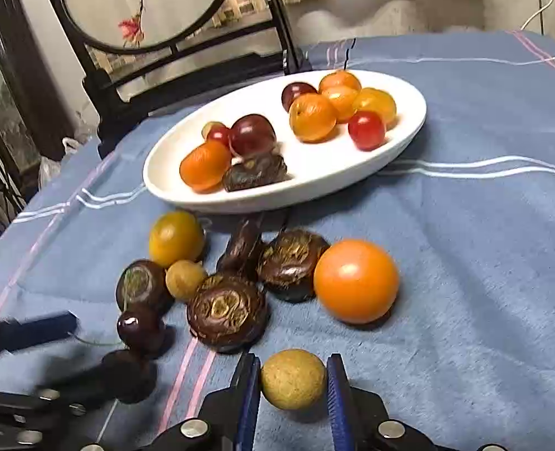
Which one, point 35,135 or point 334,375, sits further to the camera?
point 35,135

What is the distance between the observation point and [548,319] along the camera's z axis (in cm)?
11.8

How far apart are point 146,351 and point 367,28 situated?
1.124 meters

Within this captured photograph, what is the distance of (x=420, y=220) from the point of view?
0.620ft

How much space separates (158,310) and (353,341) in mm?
119

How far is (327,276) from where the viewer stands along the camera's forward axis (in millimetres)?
147

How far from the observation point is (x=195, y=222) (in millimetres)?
224

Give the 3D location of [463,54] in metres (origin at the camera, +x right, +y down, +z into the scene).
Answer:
(0.275, -0.274, 0.421)

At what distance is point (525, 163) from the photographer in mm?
200

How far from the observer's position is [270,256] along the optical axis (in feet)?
0.601

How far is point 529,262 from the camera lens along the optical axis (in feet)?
0.475

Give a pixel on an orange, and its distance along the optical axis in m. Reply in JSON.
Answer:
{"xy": [356, 280], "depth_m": 0.140}

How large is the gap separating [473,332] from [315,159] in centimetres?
18.9

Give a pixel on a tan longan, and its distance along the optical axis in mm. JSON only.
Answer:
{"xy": [292, 378], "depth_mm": 105}

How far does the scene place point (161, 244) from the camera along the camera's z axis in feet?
0.700

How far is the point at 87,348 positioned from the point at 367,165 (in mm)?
221

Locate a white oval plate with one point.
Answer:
(403, 122)

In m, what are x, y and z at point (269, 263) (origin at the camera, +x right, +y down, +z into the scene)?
(-0.004, 0.020, 0.180)

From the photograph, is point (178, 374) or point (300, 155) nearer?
point (178, 374)

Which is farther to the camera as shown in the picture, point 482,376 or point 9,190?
point 9,190
